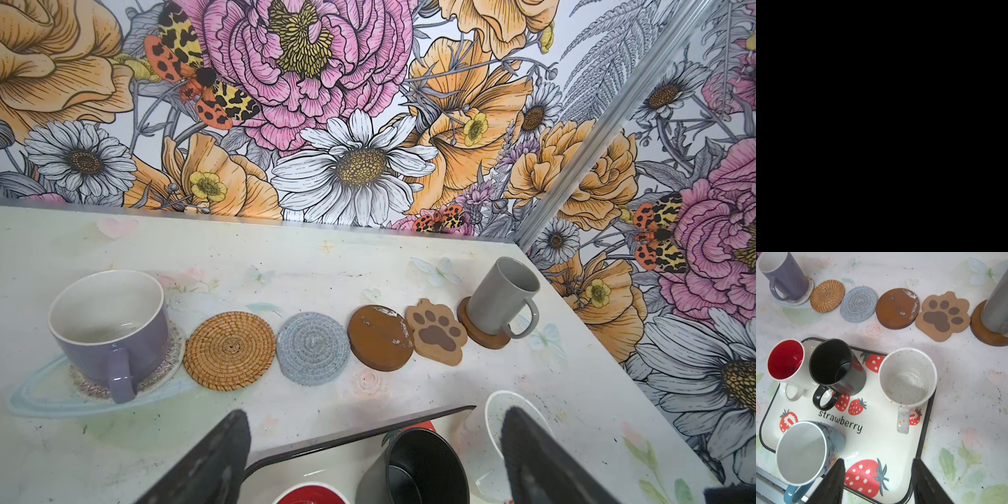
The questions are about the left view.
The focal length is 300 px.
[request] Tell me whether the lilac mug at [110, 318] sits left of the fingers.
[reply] yes
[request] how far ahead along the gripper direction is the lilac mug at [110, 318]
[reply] 21.8 cm
